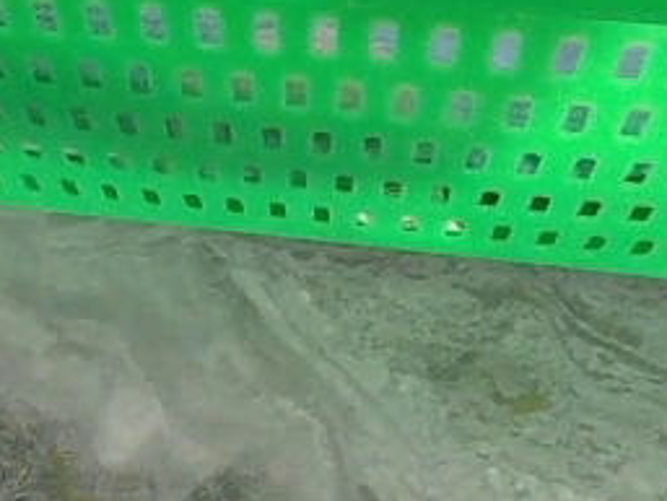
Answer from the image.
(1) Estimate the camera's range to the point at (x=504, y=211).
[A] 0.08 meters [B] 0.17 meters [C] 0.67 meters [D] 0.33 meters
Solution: [B] 0.17 meters
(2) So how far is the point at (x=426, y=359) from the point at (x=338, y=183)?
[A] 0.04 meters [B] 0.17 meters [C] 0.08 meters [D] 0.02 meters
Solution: [A] 0.04 meters
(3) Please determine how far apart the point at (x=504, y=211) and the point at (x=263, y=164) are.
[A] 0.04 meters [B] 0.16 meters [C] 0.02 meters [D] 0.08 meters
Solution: [A] 0.04 meters
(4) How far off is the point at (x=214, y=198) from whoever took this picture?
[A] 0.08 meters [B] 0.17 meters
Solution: [B] 0.17 meters
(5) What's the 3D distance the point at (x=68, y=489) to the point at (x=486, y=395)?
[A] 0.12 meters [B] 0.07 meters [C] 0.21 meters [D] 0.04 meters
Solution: [B] 0.07 meters
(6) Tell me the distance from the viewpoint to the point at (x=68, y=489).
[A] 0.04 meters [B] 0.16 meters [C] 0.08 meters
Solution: [B] 0.16 meters
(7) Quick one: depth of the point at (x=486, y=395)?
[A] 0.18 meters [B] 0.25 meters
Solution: [A] 0.18 meters
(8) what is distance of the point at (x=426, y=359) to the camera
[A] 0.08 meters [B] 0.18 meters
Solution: [B] 0.18 meters
